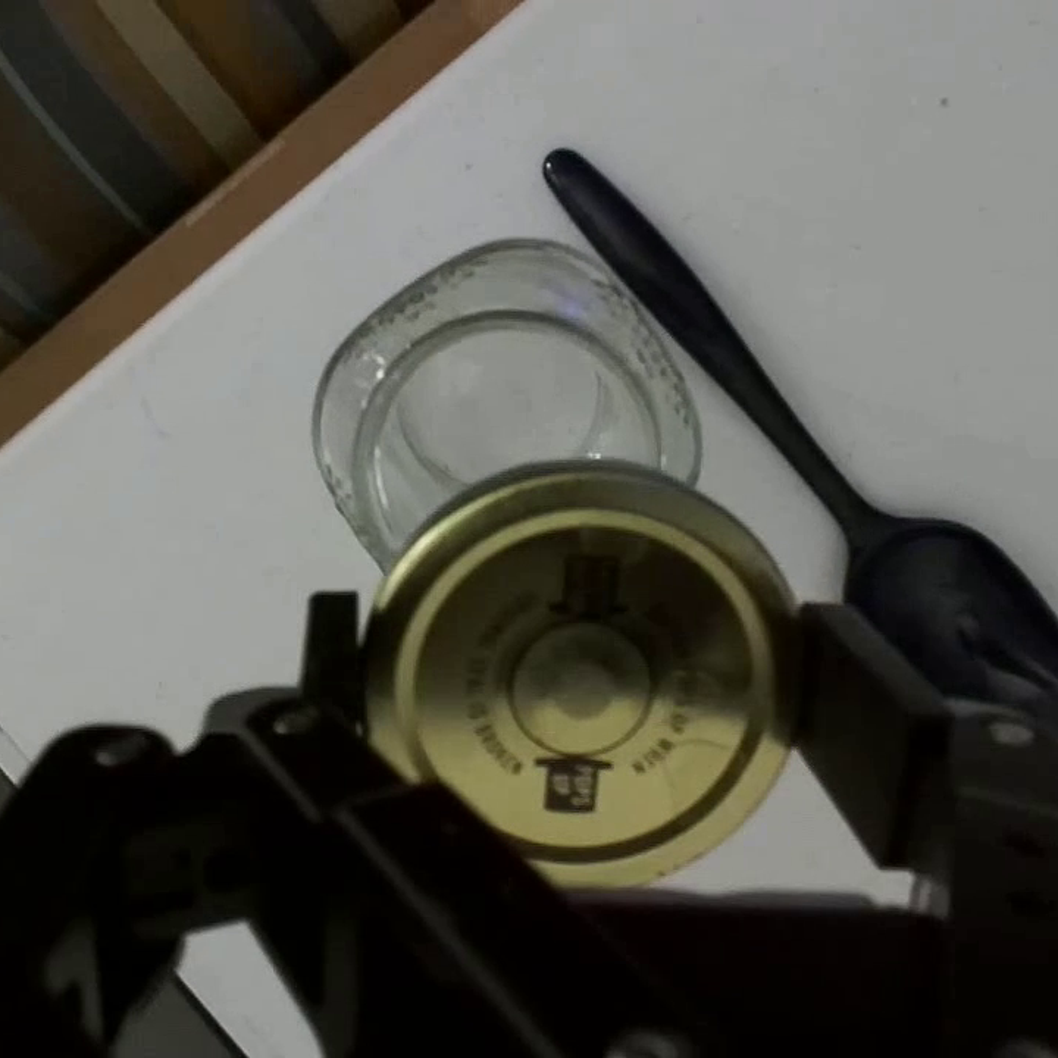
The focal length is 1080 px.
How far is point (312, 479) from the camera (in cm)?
39.0
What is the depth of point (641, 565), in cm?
15.2
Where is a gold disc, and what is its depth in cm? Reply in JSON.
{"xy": [584, 612], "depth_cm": 15.3}
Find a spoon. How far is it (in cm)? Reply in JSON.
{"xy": [936, 585], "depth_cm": 35.5}
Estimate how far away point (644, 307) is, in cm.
35.8
